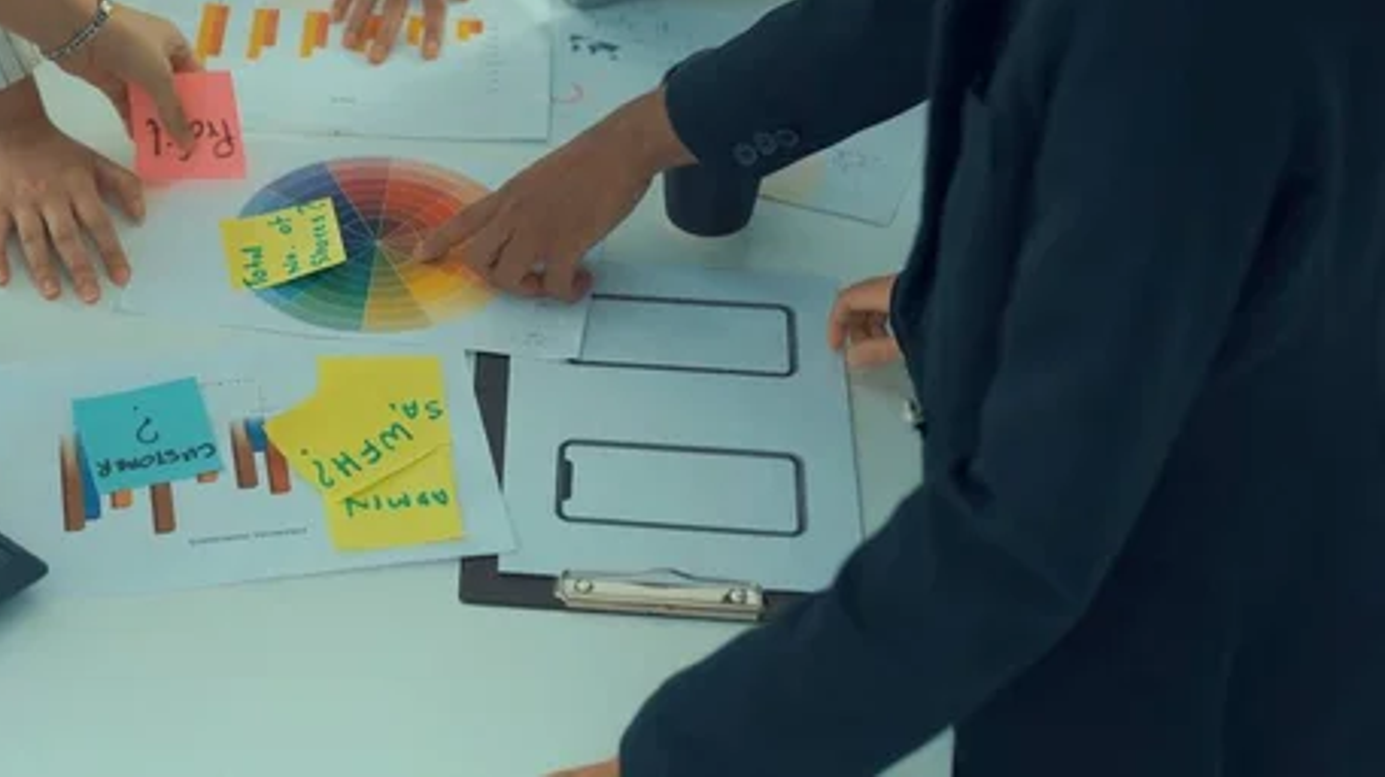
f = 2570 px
the yellow sticky note near (365, 423) depth value	144 centimeters
less depth (point (1061, 44) vs the black clipboard near (575, 584))	point (1061, 44)
measured depth of the clipboard clip near (660, 596)	133 centimeters
camera depth of point (1131, 426)	104 centimeters
depth reading for the paper document near (232, 490)	140 centimeters
the bar chart paper near (341, 71) camera depth	172 centimeters
viewer distance to point (700, 323)	151 centimeters
